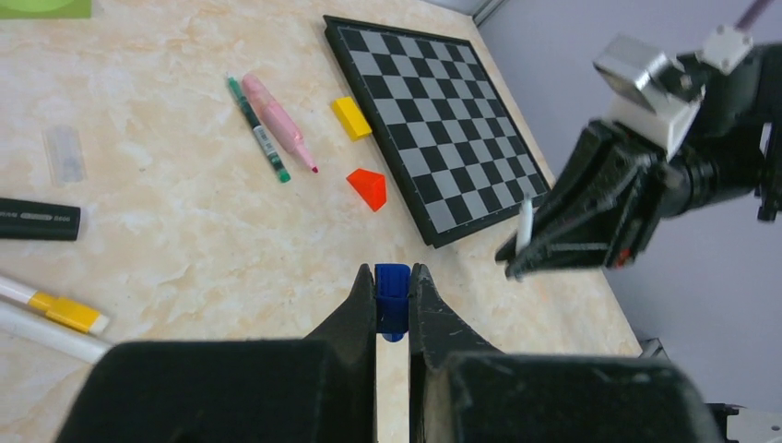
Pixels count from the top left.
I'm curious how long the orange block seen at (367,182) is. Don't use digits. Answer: Forty-six millimetres.
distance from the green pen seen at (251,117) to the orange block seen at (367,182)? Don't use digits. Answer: One hundred thirty millimetres.
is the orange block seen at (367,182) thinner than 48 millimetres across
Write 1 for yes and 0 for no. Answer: 1
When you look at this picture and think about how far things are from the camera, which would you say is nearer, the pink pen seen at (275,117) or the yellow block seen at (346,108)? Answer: The pink pen.
